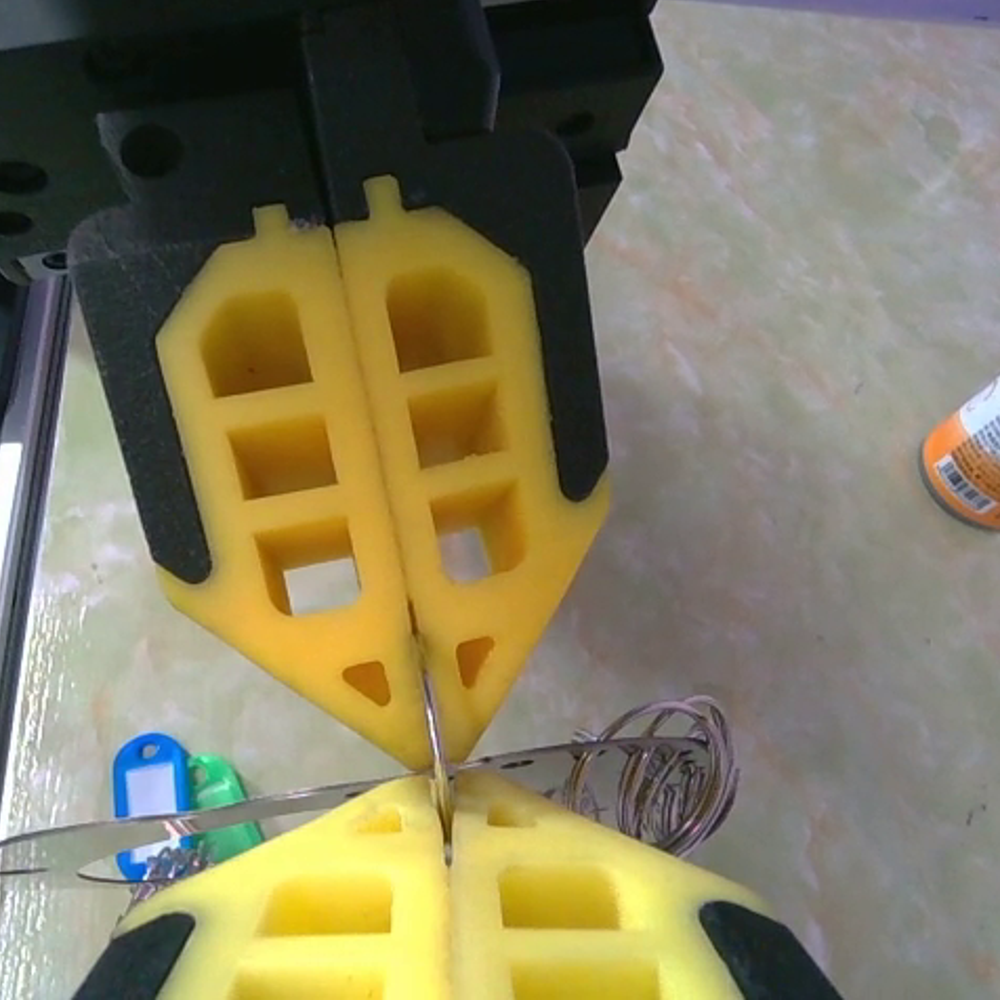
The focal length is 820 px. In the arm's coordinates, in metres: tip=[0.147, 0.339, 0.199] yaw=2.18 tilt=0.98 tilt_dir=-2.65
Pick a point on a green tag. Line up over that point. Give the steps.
Green tag: at (223, 801)
Spot straight below the gripper: (347, 921)
Gap right in the image ~ -0.041 m
Gap up in the image ~ 0.034 m
Image right, in the arm's axes = (cos(yaw), sin(yaw)) = (cos(2.18), sin(2.18)) = (-0.572, 0.820)
Image up, in the arm's axes = (-sin(yaw), cos(yaw)) = (-0.820, -0.572)
Move = gap right * image right + gap up * image up = -0.041 * (-0.572, 0.820) + 0.034 * (-0.820, -0.572) = (-0.004, -0.053) m
Target = tip + move = (0.147, 0.339) + (-0.004, -0.053) = (0.143, 0.286) m
Distance to move = sqrt((-0.004)**2 + (-0.053)**2) = 0.053 m
Already lined up (within 0.02 m)? 0.053 >= 0.02, so no
